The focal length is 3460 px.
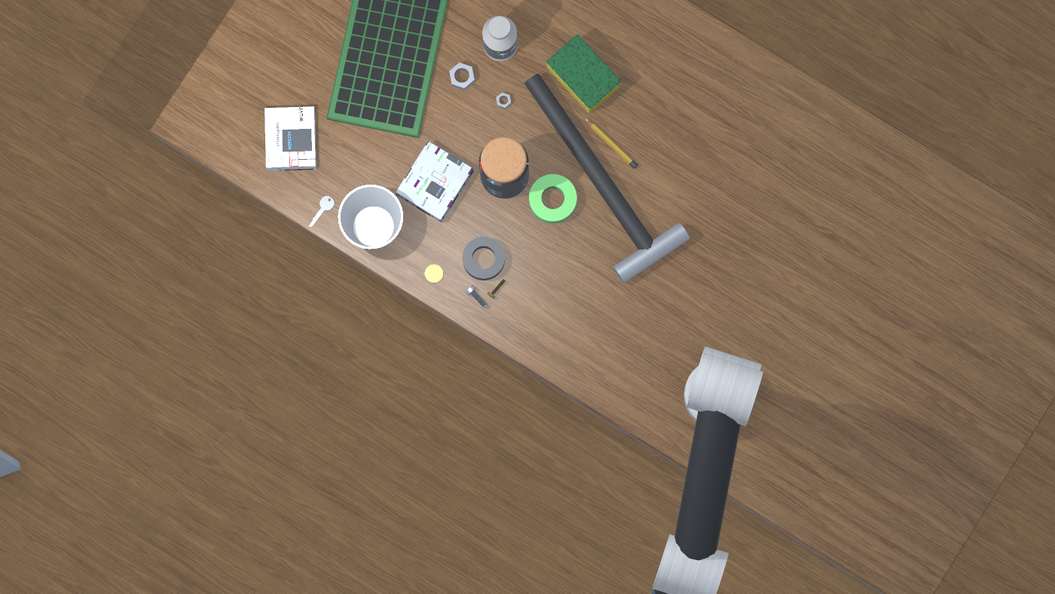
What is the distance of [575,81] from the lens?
476.6 centimetres

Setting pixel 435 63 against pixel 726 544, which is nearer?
pixel 435 63

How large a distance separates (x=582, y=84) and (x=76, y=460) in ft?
4.27

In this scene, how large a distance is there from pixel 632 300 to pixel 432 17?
48.2cm

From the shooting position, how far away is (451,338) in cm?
564.4

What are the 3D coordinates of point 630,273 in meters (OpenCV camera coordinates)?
(0.141, -0.033, 4.743)

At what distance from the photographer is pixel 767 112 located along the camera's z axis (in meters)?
4.80

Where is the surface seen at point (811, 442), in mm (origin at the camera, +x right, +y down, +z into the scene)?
(389, 199, 4732)

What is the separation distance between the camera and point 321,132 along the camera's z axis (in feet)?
15.74

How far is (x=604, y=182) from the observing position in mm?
4759

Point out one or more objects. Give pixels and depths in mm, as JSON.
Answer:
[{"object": "nut", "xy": [458, 68], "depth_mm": 4792}, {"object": "sponge", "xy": [583, 74], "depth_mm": 4767}]

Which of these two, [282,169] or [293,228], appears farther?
[293,228]

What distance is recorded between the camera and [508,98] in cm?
479.2

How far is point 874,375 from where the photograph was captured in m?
4.75

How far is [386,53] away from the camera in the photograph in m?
4.79

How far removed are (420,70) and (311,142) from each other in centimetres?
18.2

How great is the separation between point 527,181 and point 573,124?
103 millimetres
